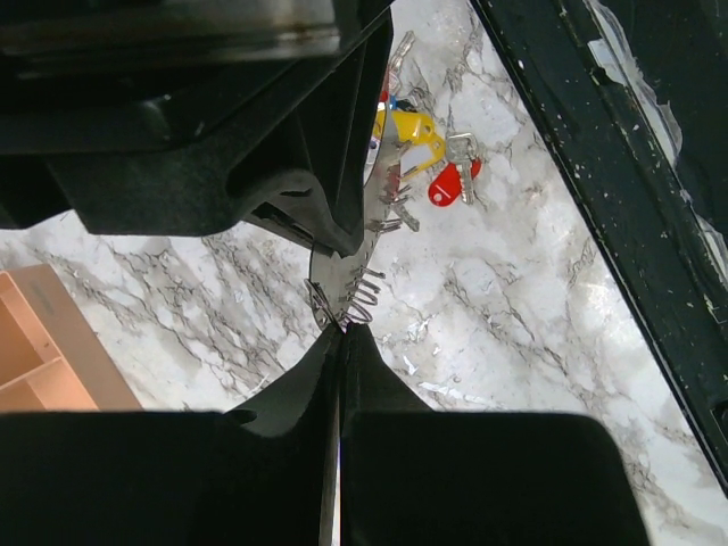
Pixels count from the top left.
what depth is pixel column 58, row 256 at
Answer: 39.3 centimetres
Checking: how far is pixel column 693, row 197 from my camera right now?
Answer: 32.6 centimetres
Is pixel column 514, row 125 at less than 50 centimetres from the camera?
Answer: yes
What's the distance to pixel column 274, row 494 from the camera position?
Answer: 5.0 centimetres
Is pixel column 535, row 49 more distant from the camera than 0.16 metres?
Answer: yes
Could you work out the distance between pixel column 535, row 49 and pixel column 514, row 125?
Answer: 5.5 centimetres
